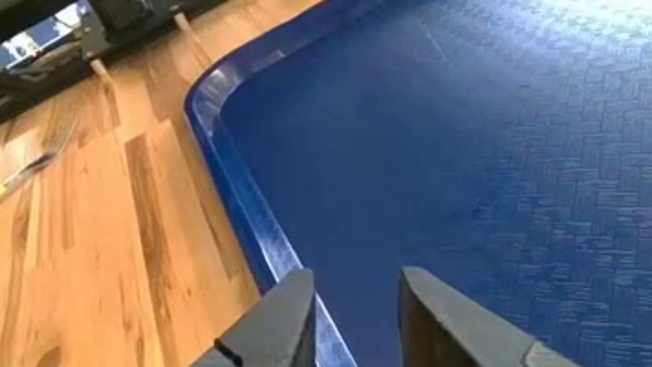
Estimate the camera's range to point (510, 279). Its depth is about 24.8 cm.
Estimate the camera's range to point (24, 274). Its depth is about 39.9 cm.
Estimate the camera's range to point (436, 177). Its depth is about 31.4 cm.
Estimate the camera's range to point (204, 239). Its depth is about 35.1 cm.
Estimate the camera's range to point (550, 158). Its depth is about 29.3 cm.
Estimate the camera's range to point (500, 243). Its depth is about 26.5 cm.
